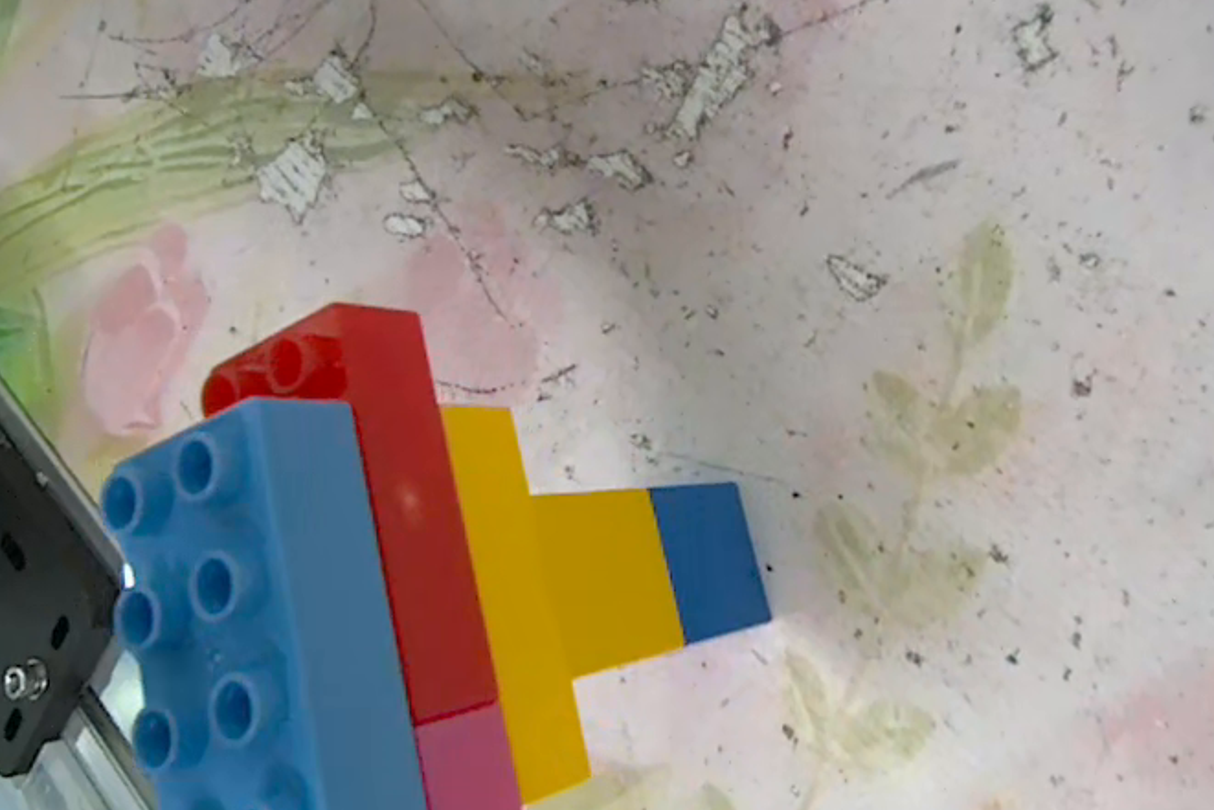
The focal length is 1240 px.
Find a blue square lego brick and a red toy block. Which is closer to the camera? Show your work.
Blue square lego brick: pixel (272, 735), depth ≈ 17.1 cm
Red toy block: pixel (346, 353), depth ≈ 20.6 cm
Depths: 17.1 < 20.6
Closer: blue square lego brick
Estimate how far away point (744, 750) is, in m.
0.288
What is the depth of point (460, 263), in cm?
33.9
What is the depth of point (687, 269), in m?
0.305
